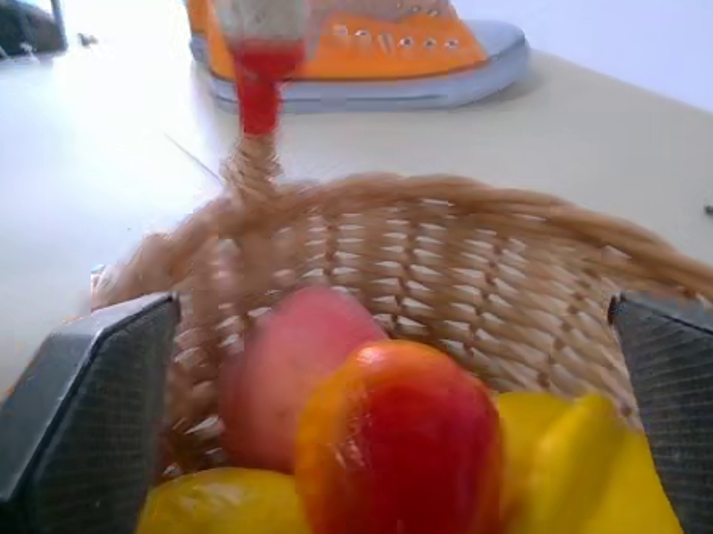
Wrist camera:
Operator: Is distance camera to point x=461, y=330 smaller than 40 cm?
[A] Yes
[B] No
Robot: [A]
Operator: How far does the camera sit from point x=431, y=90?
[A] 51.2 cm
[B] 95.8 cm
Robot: [A]
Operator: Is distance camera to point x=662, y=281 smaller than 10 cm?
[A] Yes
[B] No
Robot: [B]
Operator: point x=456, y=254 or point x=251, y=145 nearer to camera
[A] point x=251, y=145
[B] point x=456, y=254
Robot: [A]
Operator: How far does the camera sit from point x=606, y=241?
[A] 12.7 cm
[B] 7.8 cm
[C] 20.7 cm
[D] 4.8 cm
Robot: [C]
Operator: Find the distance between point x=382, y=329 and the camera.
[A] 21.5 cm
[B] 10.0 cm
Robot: [A]
